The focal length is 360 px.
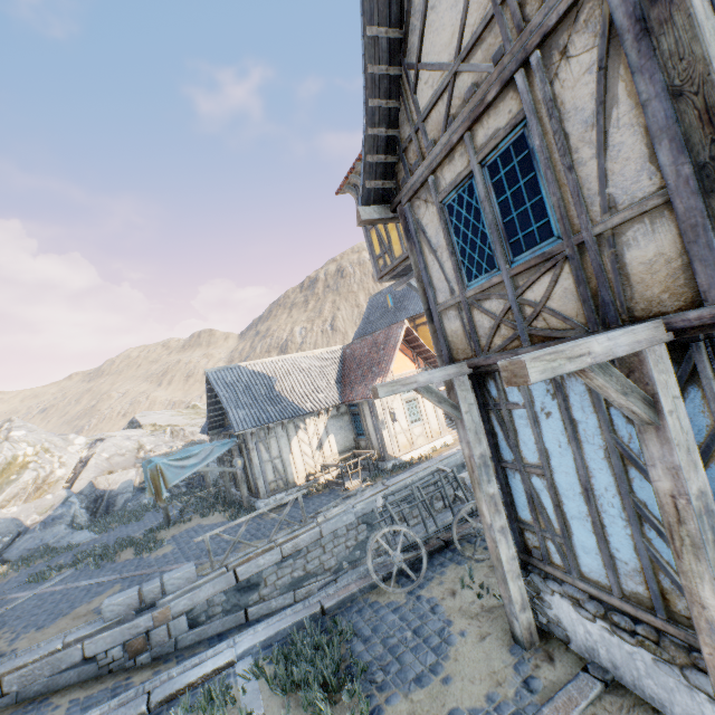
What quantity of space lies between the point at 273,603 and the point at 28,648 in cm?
560

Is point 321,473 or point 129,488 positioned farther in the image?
point 129,488

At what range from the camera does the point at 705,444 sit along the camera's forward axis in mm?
2986

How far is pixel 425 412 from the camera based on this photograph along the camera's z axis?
17.8m

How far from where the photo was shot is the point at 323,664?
5.40m

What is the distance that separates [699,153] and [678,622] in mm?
4247

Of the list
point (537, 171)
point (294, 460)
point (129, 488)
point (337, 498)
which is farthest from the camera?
point (129, 488)

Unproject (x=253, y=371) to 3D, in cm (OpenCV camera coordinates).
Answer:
(-511, 68, 1748)

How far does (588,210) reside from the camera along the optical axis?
3303 millimetres

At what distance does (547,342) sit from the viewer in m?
3.94

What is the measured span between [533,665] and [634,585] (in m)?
1.95

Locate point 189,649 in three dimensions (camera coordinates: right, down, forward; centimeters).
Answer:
(-414, 720, 881)

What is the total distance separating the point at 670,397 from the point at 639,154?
6.37 feet

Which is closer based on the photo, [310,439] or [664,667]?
[664,667]

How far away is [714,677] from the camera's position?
2.83 m

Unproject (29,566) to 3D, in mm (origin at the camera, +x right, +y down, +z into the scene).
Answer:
(-13908, 8885, 15164)

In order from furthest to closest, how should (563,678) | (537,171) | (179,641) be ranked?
1. (179,641)
2. (563,678)
3. (537,171)

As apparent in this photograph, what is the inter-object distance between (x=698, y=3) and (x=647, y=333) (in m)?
2.25

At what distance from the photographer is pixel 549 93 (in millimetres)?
3367

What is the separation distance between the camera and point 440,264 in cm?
544

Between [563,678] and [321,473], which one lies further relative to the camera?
[321,473]

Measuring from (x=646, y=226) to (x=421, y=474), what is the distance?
41.7 ft

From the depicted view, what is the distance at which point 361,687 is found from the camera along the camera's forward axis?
16.1 feet
